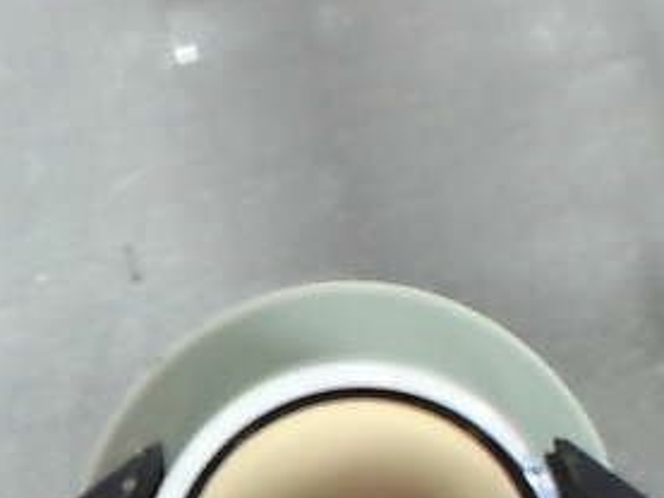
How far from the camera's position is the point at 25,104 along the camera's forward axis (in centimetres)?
43.6

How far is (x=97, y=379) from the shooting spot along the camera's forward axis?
0.411m

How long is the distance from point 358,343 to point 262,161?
1.033ft

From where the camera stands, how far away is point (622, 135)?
1.370 feet

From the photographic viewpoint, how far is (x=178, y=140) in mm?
430

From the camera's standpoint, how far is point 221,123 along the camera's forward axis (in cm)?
43.0

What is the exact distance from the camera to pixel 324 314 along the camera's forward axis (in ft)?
0.403

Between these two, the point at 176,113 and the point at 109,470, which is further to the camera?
the point at 176,113

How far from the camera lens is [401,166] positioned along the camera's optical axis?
423 mm

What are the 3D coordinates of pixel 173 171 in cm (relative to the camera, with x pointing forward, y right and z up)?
(42.8, -6.2, 3.1)

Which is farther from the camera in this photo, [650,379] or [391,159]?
[391,159]

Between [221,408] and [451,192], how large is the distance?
0.311 m

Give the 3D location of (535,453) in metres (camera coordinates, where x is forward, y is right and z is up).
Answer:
(0.111, 0.021, -0.021)

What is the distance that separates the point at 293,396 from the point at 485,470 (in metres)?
0.021

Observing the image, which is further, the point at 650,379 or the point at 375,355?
the point at 650,379

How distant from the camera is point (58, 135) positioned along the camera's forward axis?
1.421 feet

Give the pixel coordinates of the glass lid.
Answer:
(53, 166)
